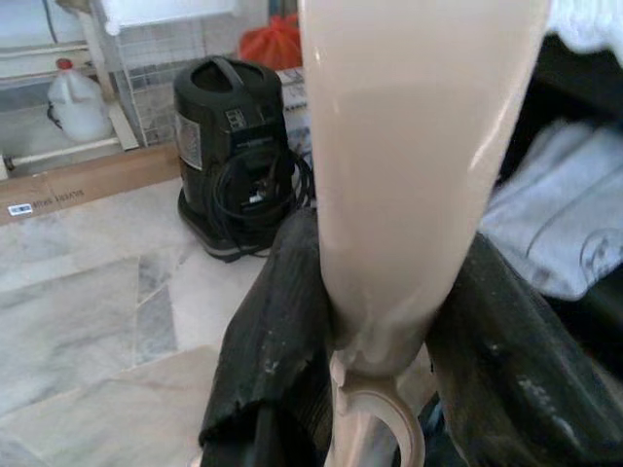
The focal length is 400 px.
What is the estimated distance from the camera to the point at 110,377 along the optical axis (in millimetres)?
820

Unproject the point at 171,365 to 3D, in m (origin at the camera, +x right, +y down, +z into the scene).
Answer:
(-0.303, 0.289, 0.847)

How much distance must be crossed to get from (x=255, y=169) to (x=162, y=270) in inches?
15.11

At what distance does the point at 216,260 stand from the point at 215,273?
0.142 feet

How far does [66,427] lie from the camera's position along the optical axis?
29.70 inches

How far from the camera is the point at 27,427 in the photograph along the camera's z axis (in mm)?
750

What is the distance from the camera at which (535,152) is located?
0.57 metres

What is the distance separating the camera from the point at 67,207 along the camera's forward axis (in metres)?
1.11

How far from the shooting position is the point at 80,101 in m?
1.19

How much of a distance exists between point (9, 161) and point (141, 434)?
91.5 cm

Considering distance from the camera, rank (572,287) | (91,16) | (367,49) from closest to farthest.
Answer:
(367,49)
(572,287)
(91,16)

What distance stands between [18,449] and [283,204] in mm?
682

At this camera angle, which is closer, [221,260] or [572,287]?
[572,287]

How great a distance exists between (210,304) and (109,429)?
1.042ft

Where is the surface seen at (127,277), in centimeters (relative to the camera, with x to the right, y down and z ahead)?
(-46.3, 11.7, 98.0)

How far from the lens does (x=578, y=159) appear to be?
0.53 meters

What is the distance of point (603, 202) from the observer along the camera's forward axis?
498 mm

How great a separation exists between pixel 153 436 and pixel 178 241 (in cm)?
48.6

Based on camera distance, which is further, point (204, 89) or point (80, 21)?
point (80, 21)

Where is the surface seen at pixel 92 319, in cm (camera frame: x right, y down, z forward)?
(-50.4, 20.3, 90.1)

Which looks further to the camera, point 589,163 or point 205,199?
point 205,199

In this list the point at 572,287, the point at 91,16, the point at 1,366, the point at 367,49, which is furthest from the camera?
the point at 91,16

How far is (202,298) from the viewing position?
0.96 meters
